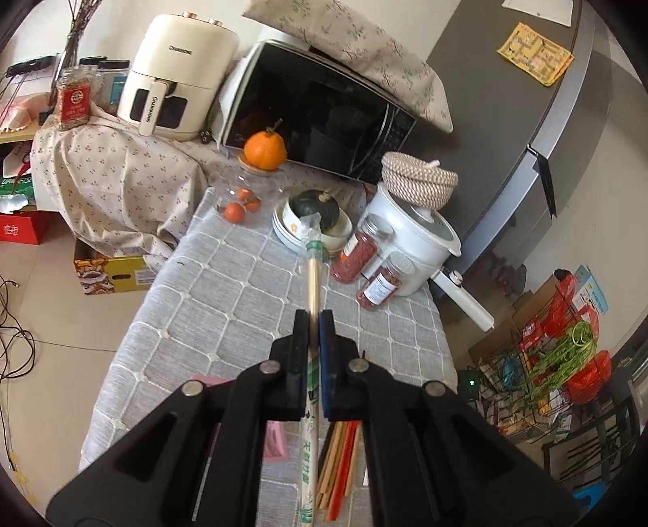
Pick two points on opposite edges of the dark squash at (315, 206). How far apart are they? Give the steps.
Actual span: about 9.8 cm
Edge pixels: (297, 195), (337, 220)
Span in the image = sqrt((337 - 297)^2 + (220 - 195)^2) = 47 px
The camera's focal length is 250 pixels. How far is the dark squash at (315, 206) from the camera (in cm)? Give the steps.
Distance from the camera = focal length * actual span / span in the image = 250 * 9.8 / 47 = 52.1 cm
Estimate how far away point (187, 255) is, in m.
0.382
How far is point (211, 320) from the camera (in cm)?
32.2
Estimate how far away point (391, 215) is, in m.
0.465
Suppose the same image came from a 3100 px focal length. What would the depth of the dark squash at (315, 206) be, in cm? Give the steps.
Distance from the camera = focal length * actual span / span in the image = 3100 * 9.8 / 47 = 646.4 cm
